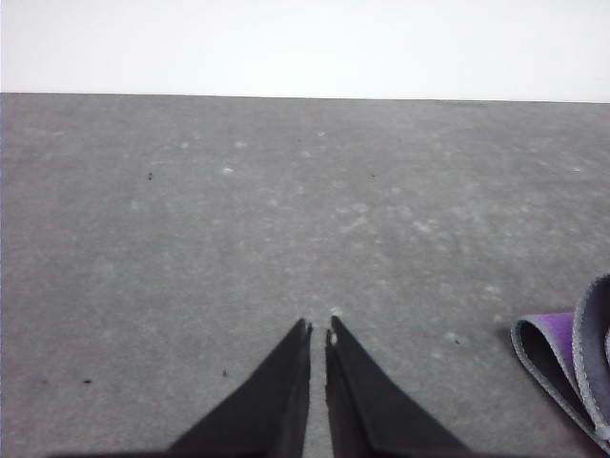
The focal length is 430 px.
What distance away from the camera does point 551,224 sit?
428 millimetres

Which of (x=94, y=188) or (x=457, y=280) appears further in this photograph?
(x=94, y=188)

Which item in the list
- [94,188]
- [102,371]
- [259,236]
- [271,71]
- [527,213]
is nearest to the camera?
[102,371]

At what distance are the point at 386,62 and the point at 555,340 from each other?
57.2 centimetres

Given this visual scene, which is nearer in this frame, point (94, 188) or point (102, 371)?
point (102, 371)

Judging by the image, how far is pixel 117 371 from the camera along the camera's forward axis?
0.806ft

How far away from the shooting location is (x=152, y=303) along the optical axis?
0.293 metres

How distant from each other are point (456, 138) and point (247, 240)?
0.383m

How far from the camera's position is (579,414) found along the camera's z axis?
236 millimetres

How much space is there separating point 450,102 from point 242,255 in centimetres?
56.8

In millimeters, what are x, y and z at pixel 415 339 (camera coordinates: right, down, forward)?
(64, 73, 285)

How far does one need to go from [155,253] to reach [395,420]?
298 millimetres

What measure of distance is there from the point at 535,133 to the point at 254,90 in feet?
1.436

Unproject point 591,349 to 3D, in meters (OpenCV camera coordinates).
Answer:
(0.155, 0.069, 0.246)

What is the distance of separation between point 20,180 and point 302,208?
27.1cm

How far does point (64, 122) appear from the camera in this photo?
54.9 cm

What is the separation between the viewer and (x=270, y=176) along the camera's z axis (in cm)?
47.0

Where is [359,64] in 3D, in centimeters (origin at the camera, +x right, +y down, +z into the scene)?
(6.9, -26.8, 71.0)

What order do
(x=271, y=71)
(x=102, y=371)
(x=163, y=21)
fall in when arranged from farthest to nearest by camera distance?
(x=271, y=71)
(x=163, y=21)
(x=102, y=371)

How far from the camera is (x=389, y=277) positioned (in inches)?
13.30

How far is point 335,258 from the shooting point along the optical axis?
35.4cm

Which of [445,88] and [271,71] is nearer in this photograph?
[271,71]

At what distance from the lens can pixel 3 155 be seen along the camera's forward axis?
1.505 feet
